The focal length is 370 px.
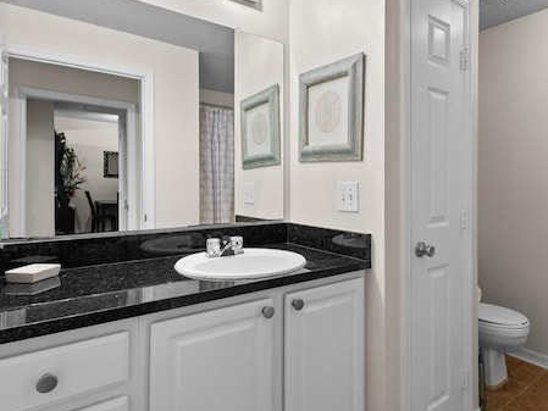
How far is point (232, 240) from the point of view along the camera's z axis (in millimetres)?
1577

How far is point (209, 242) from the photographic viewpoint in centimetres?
154

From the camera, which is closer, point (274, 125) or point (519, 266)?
point (274, 125)

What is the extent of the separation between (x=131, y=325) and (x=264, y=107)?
1.24 metres

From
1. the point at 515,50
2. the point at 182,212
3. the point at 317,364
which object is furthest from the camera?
the point at 515,50

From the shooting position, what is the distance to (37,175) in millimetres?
1428

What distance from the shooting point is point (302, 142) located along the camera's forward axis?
1821 millimetres

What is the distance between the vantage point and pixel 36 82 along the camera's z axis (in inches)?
55.4

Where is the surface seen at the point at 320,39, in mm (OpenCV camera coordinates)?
(222, -783, 1708)

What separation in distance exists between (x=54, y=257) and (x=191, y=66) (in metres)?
0.96

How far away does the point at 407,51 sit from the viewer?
1430 mm

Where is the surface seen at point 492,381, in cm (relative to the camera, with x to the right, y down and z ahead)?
(129, 103, 213)

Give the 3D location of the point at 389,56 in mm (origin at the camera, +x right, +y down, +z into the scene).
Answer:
(458, -586, 1402)

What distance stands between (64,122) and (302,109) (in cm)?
99

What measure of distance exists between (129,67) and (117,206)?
572mm

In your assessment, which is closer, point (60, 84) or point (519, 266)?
point (60, 84)

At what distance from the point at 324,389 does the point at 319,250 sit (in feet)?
1.88

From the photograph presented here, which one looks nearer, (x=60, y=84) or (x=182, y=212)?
(x=60, y=84)

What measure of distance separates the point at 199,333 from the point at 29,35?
46.7 inches

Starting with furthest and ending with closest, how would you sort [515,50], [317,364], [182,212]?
[515,50] → [182,212] → [317,364]

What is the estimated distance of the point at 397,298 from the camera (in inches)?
58.9

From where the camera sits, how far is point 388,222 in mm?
1441

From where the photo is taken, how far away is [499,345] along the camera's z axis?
6.69 ft
